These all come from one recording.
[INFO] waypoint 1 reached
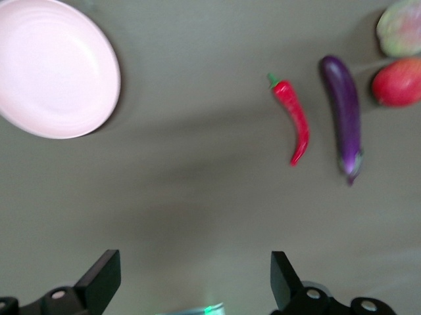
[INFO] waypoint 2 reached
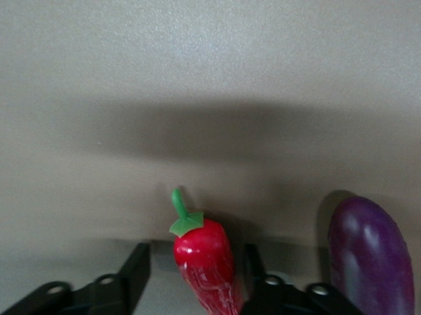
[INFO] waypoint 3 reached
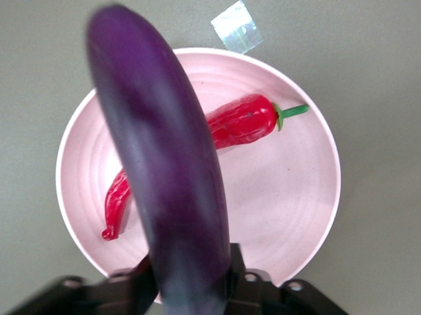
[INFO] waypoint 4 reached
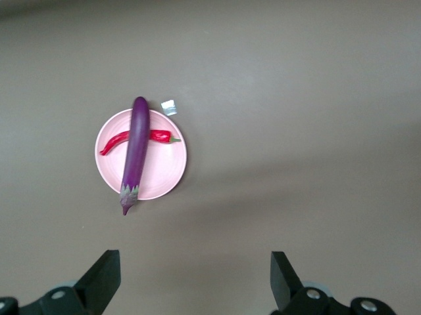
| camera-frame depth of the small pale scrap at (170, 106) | 550 mm. |
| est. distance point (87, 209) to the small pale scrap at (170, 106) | 309 mm. |
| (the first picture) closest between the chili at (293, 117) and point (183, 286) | The chili at (293, 117). |
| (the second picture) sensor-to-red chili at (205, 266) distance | 133 mm. |
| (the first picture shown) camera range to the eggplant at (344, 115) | 427 mm. |
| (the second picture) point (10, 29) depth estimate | 118 mm. |
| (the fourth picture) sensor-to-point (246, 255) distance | 583 mm. |
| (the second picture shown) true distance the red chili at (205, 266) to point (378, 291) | 86 mm. |
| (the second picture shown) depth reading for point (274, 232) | 151 mm. |
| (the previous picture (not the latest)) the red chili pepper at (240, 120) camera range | 161 mm. |
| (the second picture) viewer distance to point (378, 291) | 124 mm. |
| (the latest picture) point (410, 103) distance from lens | 513 mm. |
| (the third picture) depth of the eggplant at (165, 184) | 103 mm. |
